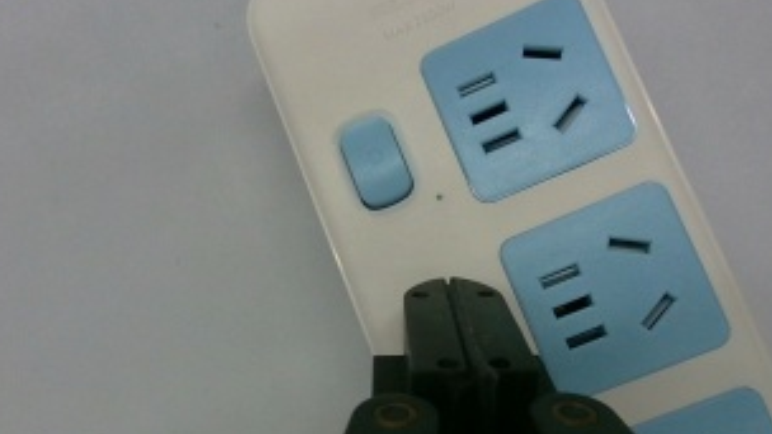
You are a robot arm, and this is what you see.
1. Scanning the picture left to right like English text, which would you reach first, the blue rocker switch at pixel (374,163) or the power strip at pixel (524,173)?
the blue rocker switch
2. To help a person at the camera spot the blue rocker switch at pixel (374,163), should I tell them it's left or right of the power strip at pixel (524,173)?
left
